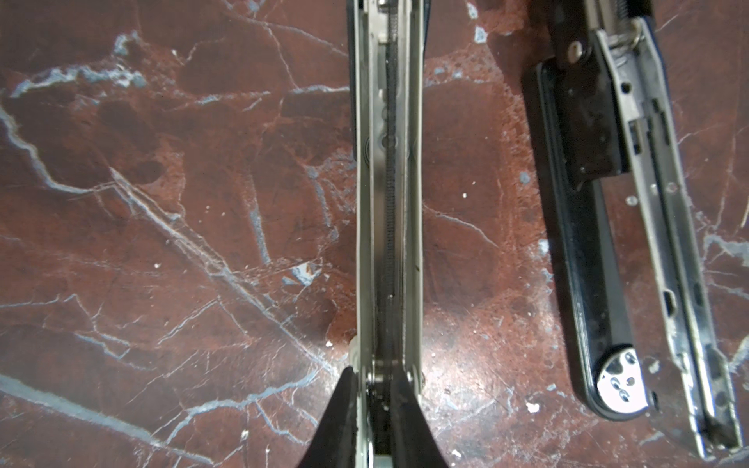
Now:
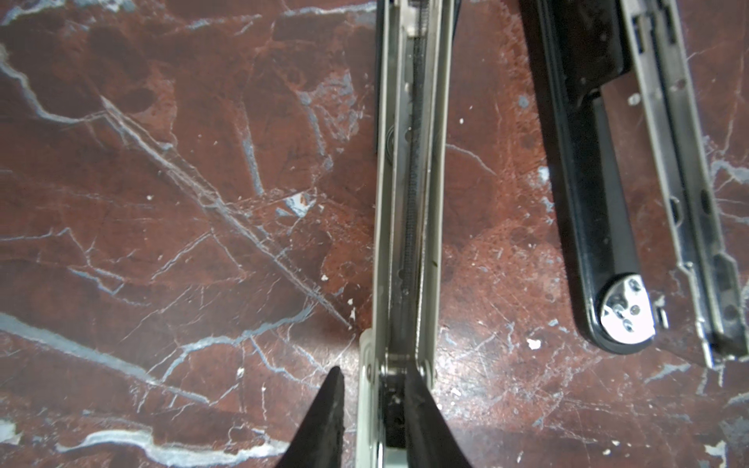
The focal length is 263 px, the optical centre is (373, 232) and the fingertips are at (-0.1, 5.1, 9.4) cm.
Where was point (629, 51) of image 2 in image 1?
[626, 154]
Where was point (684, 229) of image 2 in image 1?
[678, 321]
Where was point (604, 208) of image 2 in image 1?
[602, 285]
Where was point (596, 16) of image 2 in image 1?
[596, 117]
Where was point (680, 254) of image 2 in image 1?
[674, 346]
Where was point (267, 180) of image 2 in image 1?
[274, 250]
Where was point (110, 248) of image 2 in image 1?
[117, 314]
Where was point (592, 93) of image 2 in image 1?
[592, 180]
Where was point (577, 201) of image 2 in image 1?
[575, 276]
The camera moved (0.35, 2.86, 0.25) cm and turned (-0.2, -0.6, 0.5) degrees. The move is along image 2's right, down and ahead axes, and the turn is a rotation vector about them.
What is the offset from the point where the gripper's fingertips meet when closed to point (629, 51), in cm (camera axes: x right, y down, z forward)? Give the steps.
Same point in image 1: (626, 154)
Lens distortion: small
Without the rotation = (626, 154) rotated by (0.2, 0.6, -0.5) degrees = (631, 150)
Shift in y = 150 − 51 = 99 px
Pixels from centre = 150 − 232 = -82 px
Depth = (focal length × move down − pixels from centre × move ahead) ÷ shift = (263 × 2.86 − (-82) × 0.25) ÷ 99 = (752.18 − (-20.5)) ÷ 99 = 772.68 ÷ 99 = 7.8 cm
Right of the camera ≈ 7.6 cm
Down from the camera ≈ -5.0 cm
Offset = (right, down, depth) − fingertips = (7.6, -5.0, 7.8) − (-0.1, 5.1, 9.4) = (7.7, -10.1, -1.6) cm
Is that point where the fingertips would close? no
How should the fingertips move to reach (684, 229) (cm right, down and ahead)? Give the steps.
Same point in image 1: (678, 321)
Lens distortion: small
Without the rotation = (678, 321) rotated by (0.2, 0.6, -0.5) degrees = (685, 318)
Shift in y = 318 − 229 = 89 px
Pixels from centre = 318 − 232 = 86 px
Depth = (focal length × move down − pixels from centre × move ahead) ÷ shift = (263 × 2.86 − 86 × 0.25) ÷ 89 = (752.18 − 21.5) ÷ 89 = 730.68 ÷ 89 = 8.2 cm
Right of the camera = (x − centre x) × depth ÷ focal length = (684 − 373) × 8.2 ÷ 263 = 9.7 cm
Down from the camera = (y − centre y) × depth ÷ focal length = (229 − 232) × 8.2 ÷ 263 = -0.1 cm
Offset = (right, down, depth) − fingertips = (9.7, -0.1, 8.2) − (-0.1, 5.1, 9.4) = (9.8, -5.2, -1.2) cm
Is that point where the fingertips would close? no
